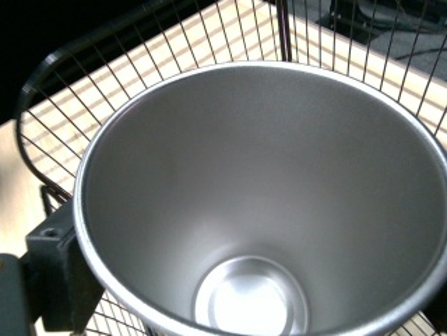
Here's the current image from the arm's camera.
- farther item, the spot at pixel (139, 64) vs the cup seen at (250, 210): spot at pixel (139, 64)
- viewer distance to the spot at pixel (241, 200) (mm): 121
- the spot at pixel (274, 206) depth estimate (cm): 12
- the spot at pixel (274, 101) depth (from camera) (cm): 9
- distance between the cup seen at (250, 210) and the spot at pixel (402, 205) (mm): 61
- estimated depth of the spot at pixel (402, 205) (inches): 3
